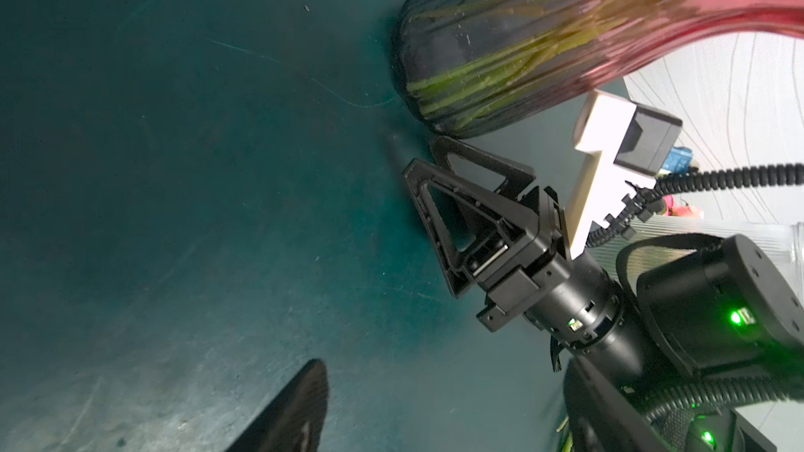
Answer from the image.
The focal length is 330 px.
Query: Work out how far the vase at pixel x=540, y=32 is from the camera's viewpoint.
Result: 172 millimetres.
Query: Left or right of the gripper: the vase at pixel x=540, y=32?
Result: Right.
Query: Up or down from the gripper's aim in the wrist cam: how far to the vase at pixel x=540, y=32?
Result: 80 millimetres up.
